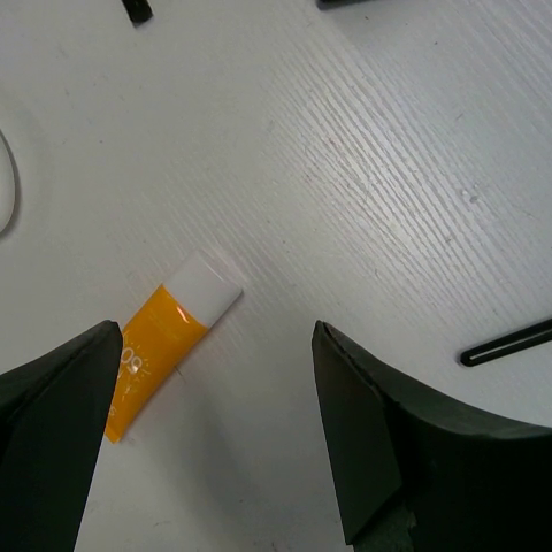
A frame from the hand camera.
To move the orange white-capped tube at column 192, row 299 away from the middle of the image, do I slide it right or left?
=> left
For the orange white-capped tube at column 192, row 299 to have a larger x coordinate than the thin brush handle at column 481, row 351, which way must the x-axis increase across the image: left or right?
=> left
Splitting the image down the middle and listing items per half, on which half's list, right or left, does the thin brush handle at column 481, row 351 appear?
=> right
